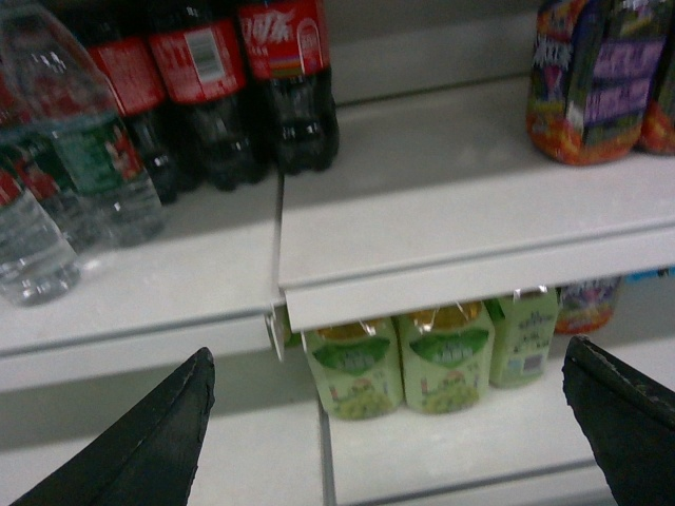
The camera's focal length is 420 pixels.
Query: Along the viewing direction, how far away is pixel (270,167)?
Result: 474 millimeters
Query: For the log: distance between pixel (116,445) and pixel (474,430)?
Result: 468 millimeters
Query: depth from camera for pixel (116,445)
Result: 68 millimeters
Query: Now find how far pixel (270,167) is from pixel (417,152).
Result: 163 millimeters
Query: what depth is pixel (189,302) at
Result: 331 millimeters
